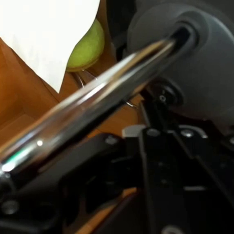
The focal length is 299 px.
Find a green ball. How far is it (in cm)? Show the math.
Location: (88, 47)
Opposite edges: (75, 73), (101, 26)
Size in pixels = √((101 − 75)² + (73 − 26)²) = 54 px
Physical size ≈ 5.5 cm
Depth = focal length × physical size / size in pixels = 299 × 5.5 / 54 = 30.5 cm
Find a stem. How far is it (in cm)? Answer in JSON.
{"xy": [86, 103], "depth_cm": 10.1}
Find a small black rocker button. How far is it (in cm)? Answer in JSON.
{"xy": [166, 95], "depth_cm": 16.7}
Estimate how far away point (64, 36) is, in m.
0.267
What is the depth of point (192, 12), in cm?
13.5
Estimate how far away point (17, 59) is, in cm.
45.9
